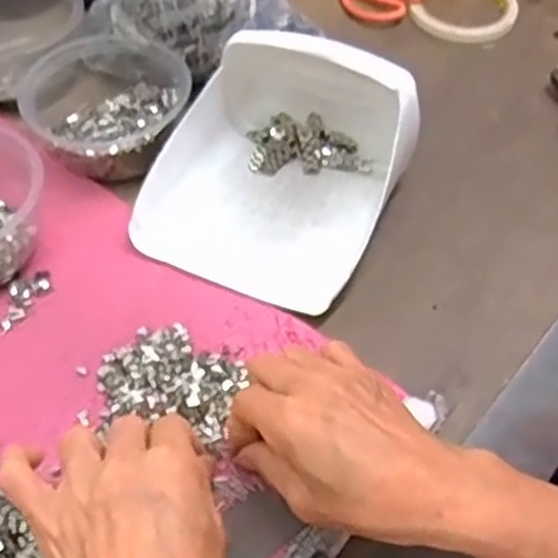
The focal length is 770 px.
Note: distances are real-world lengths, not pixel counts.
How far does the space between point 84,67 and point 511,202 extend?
1.171 ft

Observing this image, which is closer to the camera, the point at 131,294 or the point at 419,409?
the point at 419,409

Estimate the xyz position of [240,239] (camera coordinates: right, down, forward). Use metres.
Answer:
(-0.026, -0.027, 0.518)

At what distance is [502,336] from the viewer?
0.482 metres

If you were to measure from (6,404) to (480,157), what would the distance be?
0.385m

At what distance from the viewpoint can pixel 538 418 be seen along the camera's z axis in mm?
437

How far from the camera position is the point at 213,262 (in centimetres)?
50.4

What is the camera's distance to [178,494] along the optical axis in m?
0.328

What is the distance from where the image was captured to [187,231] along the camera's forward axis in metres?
0.518

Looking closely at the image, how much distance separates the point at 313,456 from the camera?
0.345 meters

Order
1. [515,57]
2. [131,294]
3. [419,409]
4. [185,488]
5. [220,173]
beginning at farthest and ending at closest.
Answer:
[515,57] > [220,173] > [131,294] > [419,409] > [185,488]

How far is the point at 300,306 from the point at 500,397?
13.3cm

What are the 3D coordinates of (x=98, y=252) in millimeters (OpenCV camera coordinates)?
(-117, -17, 507)

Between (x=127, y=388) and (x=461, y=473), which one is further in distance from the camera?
(x=127, y=388)

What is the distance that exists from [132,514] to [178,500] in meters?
0.020

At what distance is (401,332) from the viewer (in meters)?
0.481

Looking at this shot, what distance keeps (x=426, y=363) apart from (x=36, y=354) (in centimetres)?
23.5

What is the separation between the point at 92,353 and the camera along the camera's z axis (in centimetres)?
46.2

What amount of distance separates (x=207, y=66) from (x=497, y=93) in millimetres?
243

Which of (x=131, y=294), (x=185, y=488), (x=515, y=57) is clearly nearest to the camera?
(x=185, y=488)

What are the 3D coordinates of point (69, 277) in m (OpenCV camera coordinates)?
(-0.133, -0.001, 0.495)

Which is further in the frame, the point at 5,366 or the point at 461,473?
the point at 5,366

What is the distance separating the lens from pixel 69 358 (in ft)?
1.508
